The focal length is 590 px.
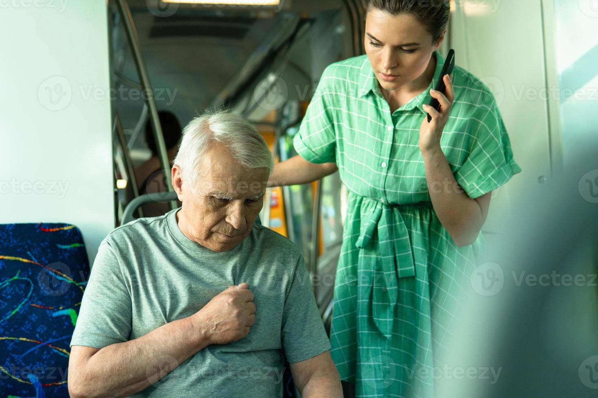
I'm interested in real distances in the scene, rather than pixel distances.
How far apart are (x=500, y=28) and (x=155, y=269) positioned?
196cm

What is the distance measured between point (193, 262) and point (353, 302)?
585 mm

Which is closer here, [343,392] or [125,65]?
[343,392]

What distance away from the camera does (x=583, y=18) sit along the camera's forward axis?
208cm

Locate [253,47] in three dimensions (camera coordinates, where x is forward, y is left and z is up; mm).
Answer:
(6668, 516, 1713)

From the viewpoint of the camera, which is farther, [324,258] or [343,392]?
[324,258]

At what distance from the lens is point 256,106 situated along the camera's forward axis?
7.86 metres

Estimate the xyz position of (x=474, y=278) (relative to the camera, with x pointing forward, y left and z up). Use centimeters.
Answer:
(189, -56, -26)

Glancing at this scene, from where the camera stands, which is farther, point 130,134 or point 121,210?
point 130,134

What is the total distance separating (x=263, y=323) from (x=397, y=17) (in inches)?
36.7

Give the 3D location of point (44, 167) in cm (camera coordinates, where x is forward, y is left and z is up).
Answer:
(204, 88, 11)

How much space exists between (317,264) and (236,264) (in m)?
2.91

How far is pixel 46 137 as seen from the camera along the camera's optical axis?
2.04m

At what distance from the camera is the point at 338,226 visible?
514cm

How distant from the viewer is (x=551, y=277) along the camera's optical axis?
0.57 meters

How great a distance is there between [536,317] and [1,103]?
1965 mm

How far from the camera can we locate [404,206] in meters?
1.90

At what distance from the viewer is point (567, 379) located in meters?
0.56

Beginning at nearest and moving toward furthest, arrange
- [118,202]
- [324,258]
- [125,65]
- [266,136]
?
[118,202] → [324,258] → [125,65] → [266,136]

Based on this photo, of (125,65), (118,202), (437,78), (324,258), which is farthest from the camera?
(125,65)

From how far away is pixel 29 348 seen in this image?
1854 millimetres

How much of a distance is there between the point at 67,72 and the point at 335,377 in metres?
1.38

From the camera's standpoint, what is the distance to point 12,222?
2031 mm
